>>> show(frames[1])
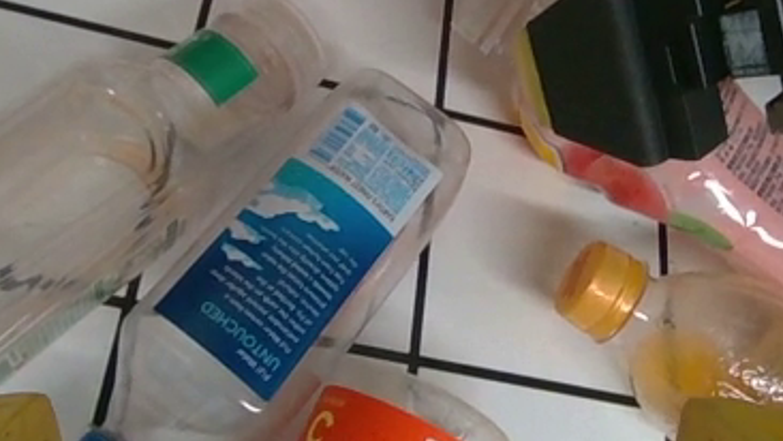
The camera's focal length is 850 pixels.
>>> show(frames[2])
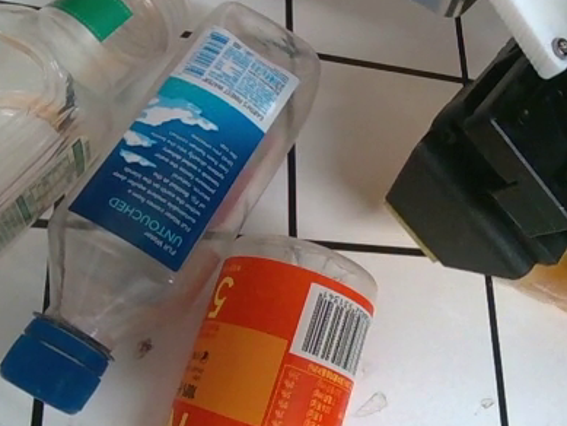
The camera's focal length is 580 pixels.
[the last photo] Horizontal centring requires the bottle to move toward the right.
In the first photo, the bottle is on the left.
